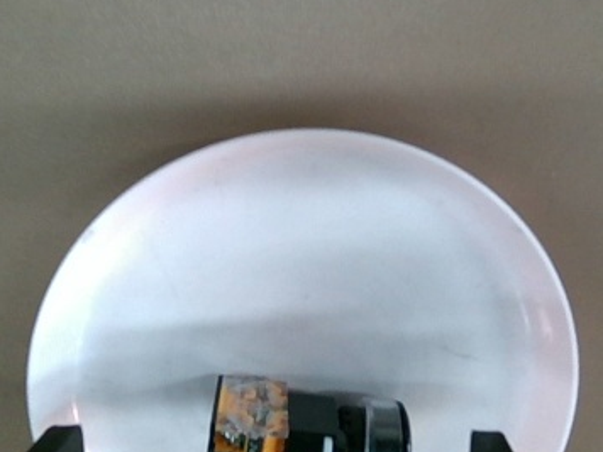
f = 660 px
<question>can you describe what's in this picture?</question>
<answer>a shiny round plate sits on a plain surface, with a small black and orange object at the bottom edge of the view and dark gripper tips on either side.</answer>
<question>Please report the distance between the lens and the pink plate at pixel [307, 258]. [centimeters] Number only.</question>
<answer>22.7</answer>
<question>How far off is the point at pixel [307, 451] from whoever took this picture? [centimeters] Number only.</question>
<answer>21.0</answer>
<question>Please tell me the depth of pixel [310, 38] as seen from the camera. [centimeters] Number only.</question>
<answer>21.0</answer>
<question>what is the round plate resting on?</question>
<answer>it's resting on a plain brownish surface.</answer>
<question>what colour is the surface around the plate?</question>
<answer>it's a brownish tan.</answer>
